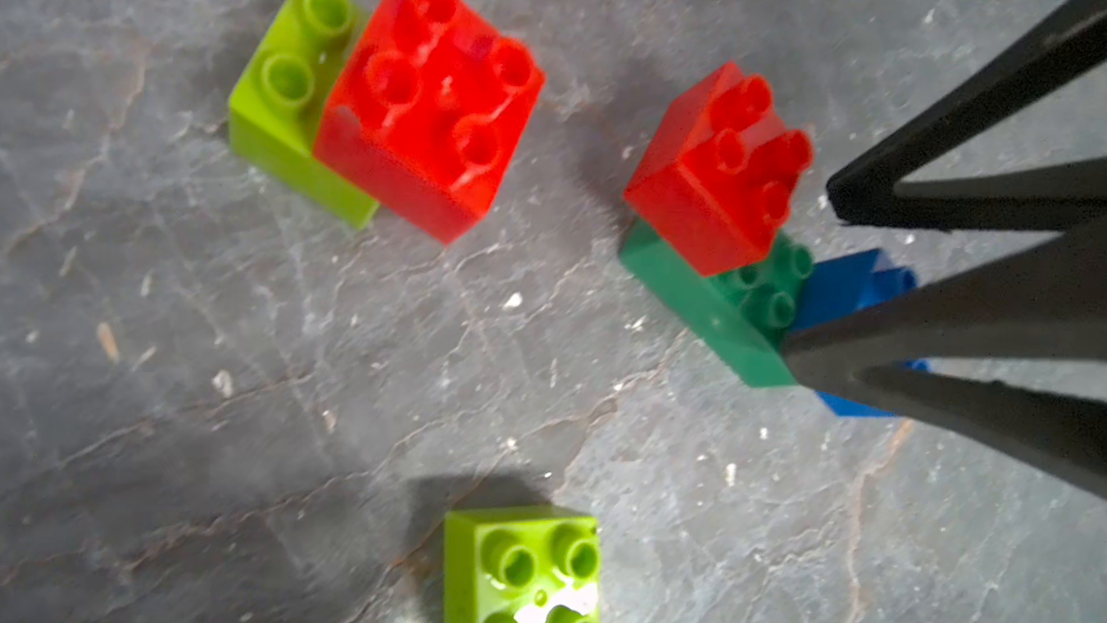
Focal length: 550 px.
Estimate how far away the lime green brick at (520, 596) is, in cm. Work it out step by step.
Physical size: about 3.5 cm
Endpoints: (444, 598), (598, 594)
Apparent size = sqrt((598 - 444)^2 + (598 - 594)^2) = 154 px
Depth = focal length * physical size / apparent size = 550 * 3.5 / 154 = 12.5 cm
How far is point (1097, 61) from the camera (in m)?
0.10
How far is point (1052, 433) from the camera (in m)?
0.11
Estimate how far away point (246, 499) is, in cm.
11.5
